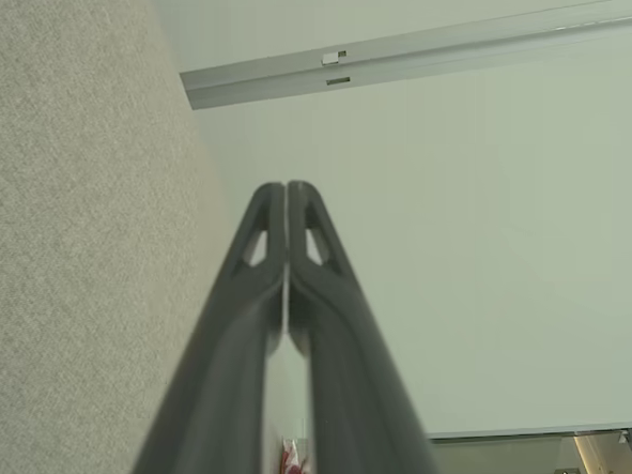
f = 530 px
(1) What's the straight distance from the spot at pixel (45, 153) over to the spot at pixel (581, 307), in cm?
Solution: approximately 91.0 cm
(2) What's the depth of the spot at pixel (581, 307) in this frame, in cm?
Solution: approximately 92.8 cm
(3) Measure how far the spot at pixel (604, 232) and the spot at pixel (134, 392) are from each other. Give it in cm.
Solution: approximately 74.6 cm
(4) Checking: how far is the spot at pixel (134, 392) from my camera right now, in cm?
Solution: approximately 29.6 cm
